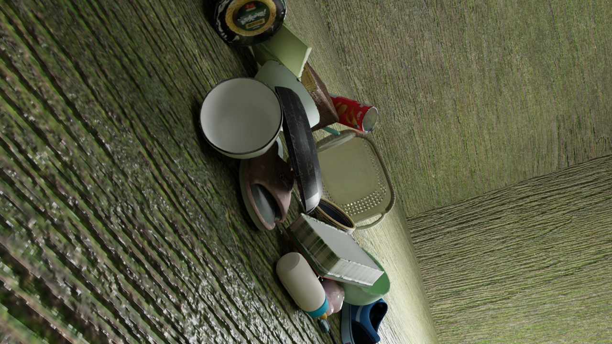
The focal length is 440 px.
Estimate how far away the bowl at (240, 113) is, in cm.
62.6
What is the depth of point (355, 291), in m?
0.879
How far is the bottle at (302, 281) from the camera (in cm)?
71.0
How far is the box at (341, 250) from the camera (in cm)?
78.9
